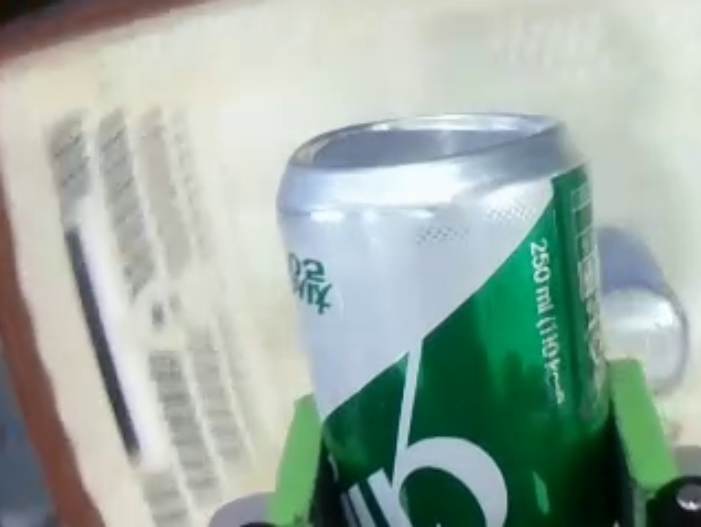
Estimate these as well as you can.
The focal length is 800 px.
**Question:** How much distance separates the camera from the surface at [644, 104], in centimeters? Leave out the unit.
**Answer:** 40

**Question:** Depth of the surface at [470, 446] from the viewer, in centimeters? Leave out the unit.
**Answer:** 12

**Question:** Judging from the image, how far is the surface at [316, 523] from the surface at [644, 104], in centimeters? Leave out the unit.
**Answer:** 34

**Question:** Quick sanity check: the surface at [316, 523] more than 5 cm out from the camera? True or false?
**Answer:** true

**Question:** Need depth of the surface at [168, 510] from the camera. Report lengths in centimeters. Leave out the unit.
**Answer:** 34

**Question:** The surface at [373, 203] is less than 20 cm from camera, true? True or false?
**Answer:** true

